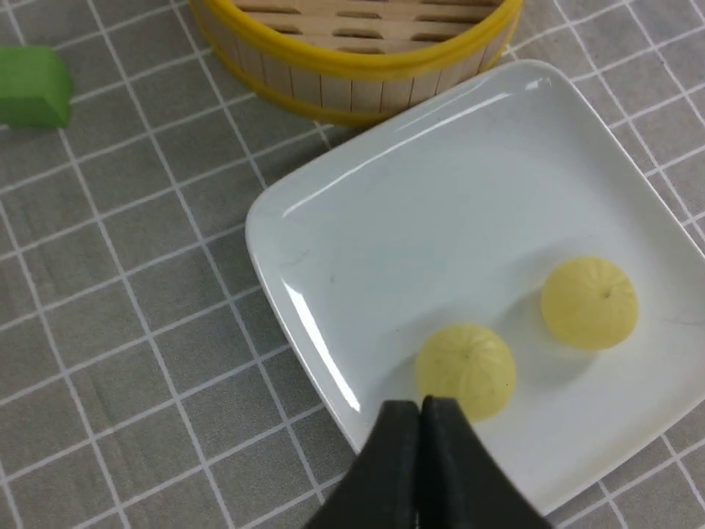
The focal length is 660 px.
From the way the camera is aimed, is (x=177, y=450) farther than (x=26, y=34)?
No

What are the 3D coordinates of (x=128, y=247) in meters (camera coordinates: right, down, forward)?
(-0.133, -0.010, 0.405)

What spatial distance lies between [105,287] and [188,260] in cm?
4.9

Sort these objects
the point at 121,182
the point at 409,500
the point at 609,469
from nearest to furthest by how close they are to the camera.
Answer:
the point at 409,500 → the point at 609,469 → the point at 121,182

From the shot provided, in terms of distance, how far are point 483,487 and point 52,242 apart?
1.237 ft

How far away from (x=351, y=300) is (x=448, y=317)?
5.9 cm

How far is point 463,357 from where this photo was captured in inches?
13.78

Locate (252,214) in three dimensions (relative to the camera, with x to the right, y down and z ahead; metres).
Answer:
(-0.058, -0.029, 0.388)

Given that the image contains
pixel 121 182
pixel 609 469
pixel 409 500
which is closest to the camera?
pixel 409 500

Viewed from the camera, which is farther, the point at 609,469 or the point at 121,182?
the point at 121,182

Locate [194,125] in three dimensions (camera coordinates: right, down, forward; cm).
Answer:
(-10.0, -8.9, 43.1)

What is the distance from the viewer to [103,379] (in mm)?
380

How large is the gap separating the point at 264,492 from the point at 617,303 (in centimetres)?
21.9

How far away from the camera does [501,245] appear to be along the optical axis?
1.340 ft

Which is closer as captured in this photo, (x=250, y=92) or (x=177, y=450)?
(x=177, y=450)

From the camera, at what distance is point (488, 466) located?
89 mm

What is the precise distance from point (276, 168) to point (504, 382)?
0.637 feet

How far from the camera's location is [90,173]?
1.375 ft

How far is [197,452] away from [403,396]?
11.8 centimetres

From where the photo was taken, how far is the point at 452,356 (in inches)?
13.86

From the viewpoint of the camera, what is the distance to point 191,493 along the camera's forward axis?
363mm

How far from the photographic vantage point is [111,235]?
40.7 cm

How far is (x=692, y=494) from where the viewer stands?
0.37 m
